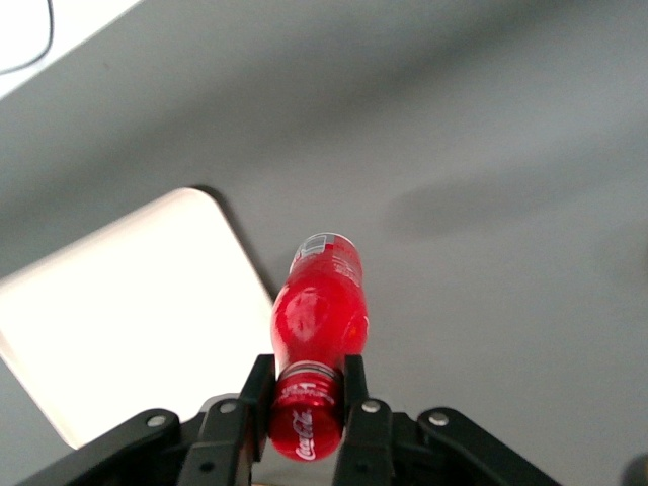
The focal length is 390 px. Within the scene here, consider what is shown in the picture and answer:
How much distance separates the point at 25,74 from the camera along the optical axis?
407 millimetres

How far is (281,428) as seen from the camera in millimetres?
125

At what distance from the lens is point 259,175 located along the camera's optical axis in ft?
1.358

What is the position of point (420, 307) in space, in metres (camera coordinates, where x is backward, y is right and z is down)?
(-0.440, 0.104, 0.072)

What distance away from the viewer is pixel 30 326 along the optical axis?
0.491 metres

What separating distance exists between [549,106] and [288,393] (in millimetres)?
378

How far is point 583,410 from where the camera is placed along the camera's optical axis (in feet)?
1.508

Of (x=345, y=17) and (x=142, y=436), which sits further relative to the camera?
(x=345, y=17)

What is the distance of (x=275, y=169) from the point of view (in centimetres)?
41.1

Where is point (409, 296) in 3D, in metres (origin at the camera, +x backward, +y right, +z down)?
(-0.438, 0.091, 0.059)

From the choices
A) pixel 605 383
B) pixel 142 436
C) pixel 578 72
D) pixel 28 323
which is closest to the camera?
pixel 142 436

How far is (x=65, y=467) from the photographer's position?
0.086 metres

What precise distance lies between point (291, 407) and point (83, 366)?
0.499 meters

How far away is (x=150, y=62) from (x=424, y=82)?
275mm

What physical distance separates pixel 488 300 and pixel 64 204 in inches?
19.35

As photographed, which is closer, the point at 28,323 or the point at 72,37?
the point at 72,37

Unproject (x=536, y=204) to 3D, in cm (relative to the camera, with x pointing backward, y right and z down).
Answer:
(-39.8, 21.3, -4.1)

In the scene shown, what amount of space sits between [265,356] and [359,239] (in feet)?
0.934

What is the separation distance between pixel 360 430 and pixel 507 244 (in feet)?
1.204

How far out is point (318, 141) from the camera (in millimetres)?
399

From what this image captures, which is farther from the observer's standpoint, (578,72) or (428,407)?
(428,407)

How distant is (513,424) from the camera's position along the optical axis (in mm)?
473

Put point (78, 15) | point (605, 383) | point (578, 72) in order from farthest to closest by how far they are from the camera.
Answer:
1. point (605, 383)
2. point (78, 15)
3. point (578, 72)
